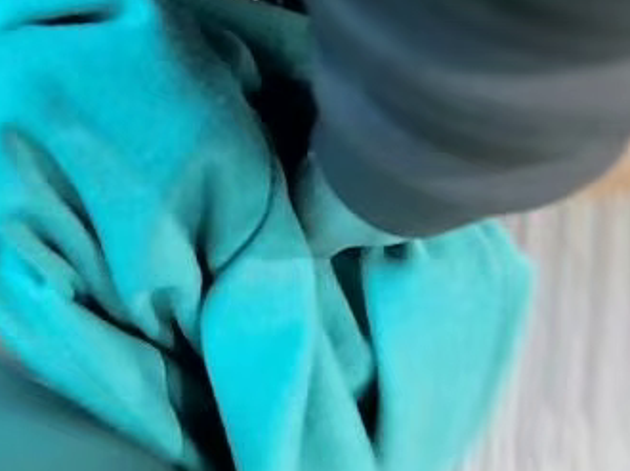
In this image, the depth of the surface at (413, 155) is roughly 7.8 cm.
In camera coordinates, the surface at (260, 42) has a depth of 8.9 cm.
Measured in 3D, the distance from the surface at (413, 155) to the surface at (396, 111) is 0.7 cm.
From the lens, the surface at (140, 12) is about 7.6 cm away.
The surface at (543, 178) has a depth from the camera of 8.3 cm.
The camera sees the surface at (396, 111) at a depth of 7.3 cm.
